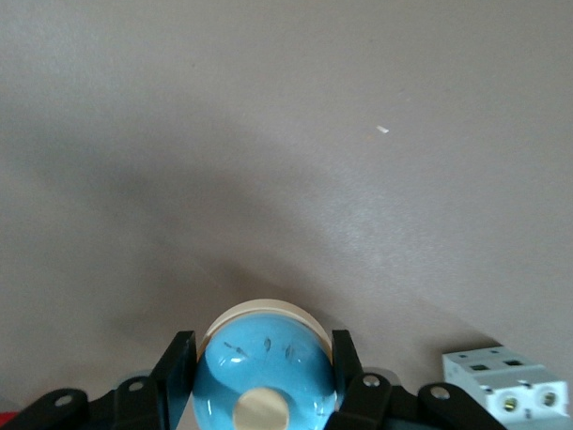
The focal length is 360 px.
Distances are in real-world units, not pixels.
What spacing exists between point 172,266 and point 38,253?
0.070 metres

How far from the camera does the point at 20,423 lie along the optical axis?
0.095 m

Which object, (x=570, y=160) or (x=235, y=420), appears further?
(x=570, y=160)

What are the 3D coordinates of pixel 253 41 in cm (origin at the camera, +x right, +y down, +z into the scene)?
(-1.7, -9.0, 18.7)

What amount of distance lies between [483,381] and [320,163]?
0.129 metres

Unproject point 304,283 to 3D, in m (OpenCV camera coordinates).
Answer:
(0.010, 0.036, 0.194)

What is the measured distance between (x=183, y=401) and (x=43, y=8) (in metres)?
0.199

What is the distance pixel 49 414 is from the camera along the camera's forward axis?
0.098m

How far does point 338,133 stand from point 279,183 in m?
0.041

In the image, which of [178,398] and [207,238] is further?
[207,238]

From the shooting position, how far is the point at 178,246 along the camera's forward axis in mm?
190

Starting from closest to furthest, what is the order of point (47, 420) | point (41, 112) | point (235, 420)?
point (47, 420) → point (235, 420) → point (41, 112)

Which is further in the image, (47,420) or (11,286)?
(11,286)

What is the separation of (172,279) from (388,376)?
128 mm

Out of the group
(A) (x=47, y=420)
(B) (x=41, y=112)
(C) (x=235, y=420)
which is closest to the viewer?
(A) (x=47, y=420)

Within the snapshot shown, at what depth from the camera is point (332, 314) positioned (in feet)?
0.640

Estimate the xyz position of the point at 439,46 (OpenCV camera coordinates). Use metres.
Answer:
(0.081, -0.089, 0.191)

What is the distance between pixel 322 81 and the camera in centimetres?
18.9

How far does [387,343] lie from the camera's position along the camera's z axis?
0.197 metres

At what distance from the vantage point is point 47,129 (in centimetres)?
18.5

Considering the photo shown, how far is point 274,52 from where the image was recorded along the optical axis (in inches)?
7.39

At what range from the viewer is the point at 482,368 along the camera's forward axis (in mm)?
176

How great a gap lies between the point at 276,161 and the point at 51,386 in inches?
6.65
